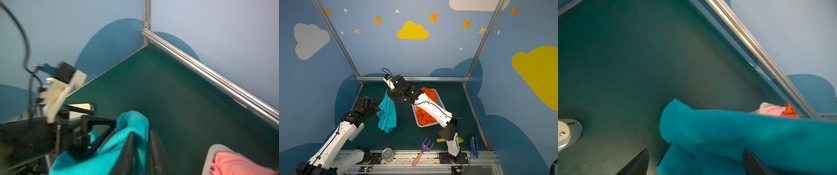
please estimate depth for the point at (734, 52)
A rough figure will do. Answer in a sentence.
It's roughly 46 cm from the lens.
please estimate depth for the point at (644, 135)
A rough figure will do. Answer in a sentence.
It's roughly 24 cm from the lens.
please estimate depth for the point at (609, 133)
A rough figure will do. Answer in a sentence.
It's roughly 21 cm from the lens.
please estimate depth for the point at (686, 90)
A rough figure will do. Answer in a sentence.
It's roughly 31 cm from the lens.
